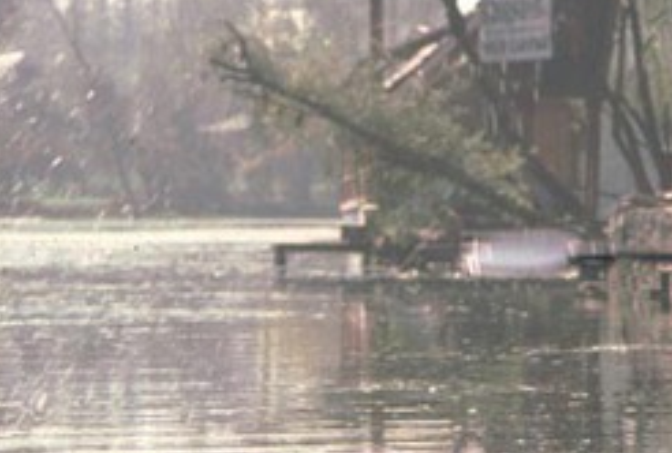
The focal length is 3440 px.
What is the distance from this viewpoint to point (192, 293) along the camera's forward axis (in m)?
42.9

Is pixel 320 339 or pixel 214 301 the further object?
pixel 214 301

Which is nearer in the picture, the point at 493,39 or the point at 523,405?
the point at 523,405

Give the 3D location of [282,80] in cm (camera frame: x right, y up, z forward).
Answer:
(-70, 193, 4546)

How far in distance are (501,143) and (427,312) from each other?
47.0 ft

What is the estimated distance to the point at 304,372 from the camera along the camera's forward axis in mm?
24818

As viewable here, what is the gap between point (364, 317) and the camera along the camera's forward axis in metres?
34.2

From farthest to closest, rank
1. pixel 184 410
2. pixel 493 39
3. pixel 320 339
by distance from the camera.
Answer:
pixel 493 39 > pixel 320 339 > pixel 184 410

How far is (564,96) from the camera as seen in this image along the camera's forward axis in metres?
49.9

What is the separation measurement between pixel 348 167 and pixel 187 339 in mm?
22019

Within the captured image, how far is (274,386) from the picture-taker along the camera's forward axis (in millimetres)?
23192

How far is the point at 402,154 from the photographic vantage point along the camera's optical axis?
146ft

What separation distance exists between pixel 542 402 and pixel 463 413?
0.99 meters

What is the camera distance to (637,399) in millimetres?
21358

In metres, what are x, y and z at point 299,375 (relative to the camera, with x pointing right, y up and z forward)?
(-0.26, -1.06, 24.49)

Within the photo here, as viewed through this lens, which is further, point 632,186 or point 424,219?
point 632,186

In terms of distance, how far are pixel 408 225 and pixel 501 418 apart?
25.9m

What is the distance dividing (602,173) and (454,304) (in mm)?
22164

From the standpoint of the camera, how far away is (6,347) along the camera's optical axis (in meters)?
29.9

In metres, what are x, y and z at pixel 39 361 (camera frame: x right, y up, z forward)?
(-2.35, -1.07, 27.34)

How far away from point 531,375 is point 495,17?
26.1m

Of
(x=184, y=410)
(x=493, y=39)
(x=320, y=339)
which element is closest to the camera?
(x=184, y=410)

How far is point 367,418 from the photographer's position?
65.6ft
